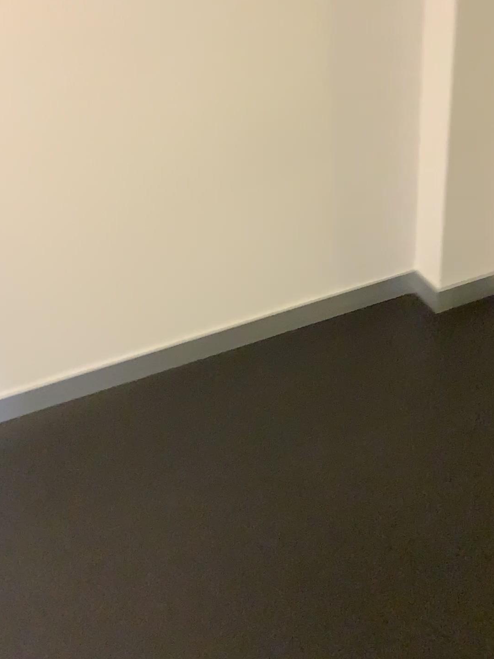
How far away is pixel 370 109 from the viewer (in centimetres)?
188

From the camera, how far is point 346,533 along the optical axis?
1.64 meters

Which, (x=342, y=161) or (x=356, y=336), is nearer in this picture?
(x=342, y=161)

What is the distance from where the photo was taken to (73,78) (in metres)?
1.59

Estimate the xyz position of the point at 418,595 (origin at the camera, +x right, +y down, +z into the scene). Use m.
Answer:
(0.35, 0.54, 1.50)

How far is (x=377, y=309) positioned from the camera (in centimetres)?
225

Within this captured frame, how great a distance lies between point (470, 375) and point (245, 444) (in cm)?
64

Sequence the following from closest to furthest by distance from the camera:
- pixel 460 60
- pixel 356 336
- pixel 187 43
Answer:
pixel 187 43
pixel 460 60
pixel 356 336

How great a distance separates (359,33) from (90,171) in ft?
2.41

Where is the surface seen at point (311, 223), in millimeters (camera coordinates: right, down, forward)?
(181, -297, 2030)

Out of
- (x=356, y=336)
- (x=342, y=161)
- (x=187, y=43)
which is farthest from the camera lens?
(x=356, y=336)

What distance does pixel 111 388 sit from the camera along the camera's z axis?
2.08 m

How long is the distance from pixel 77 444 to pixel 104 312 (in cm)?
35

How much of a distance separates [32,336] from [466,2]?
53.5 inches

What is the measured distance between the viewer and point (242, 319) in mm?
2135

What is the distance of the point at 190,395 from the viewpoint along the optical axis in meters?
2.03

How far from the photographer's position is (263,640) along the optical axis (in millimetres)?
1467

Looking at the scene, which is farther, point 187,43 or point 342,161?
point 342,161

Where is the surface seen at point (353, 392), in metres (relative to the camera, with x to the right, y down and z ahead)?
(0.29, 0.17, 1.98)

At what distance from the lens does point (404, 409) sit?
191 centimetres

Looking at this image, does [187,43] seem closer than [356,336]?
Yes

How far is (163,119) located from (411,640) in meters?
1.24

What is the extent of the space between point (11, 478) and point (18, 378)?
27 cm
